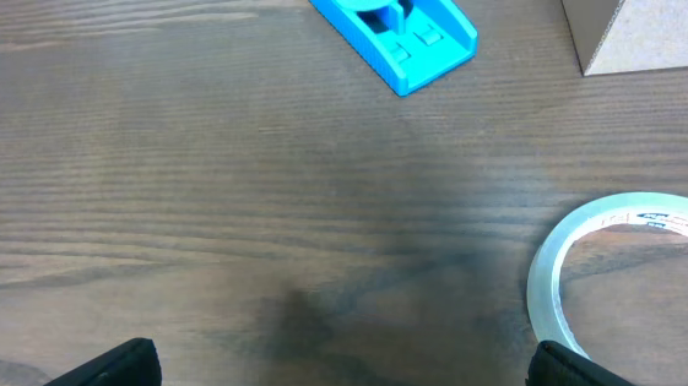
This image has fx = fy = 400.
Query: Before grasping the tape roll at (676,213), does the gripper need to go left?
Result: no
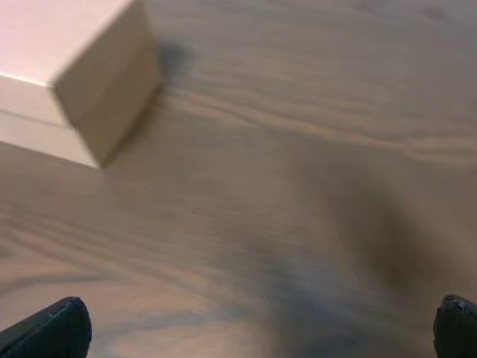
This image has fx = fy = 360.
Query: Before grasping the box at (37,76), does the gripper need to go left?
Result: yes
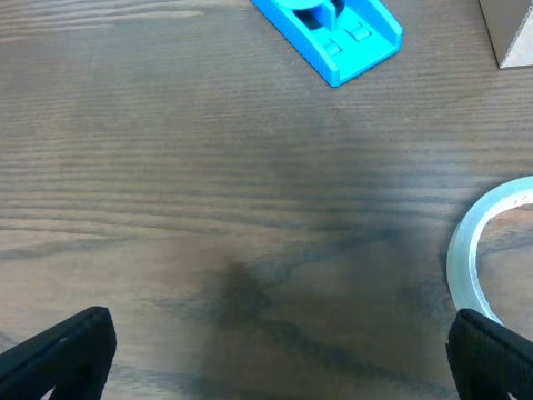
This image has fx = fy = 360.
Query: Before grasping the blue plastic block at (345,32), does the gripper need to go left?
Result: no
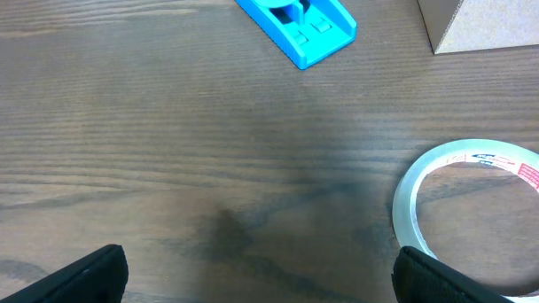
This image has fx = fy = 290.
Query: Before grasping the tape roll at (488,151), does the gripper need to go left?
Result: no
